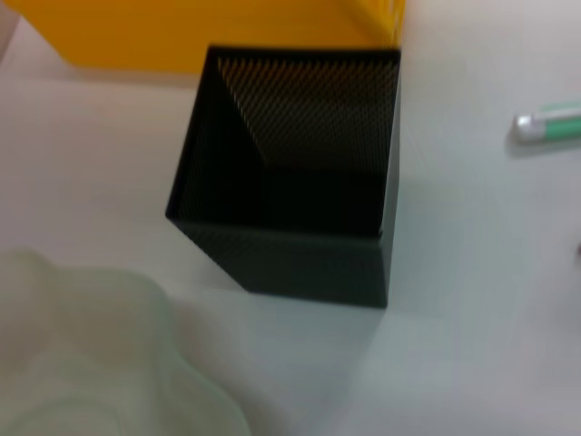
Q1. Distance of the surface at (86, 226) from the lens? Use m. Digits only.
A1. 0.335

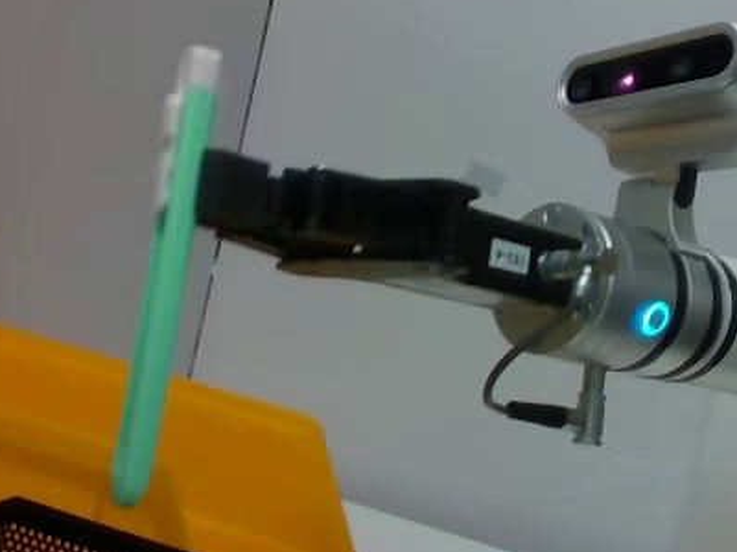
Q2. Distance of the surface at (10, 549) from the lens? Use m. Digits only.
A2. 0.355

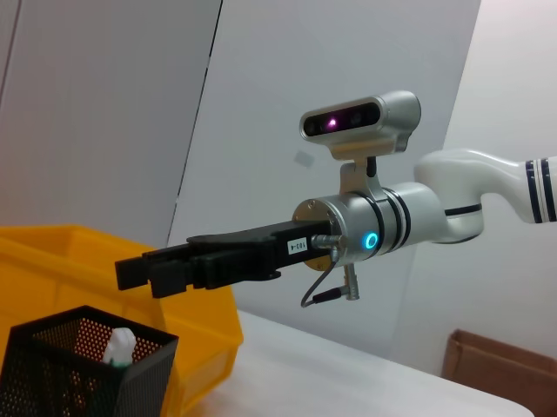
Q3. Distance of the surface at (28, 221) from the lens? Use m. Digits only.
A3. 0.580

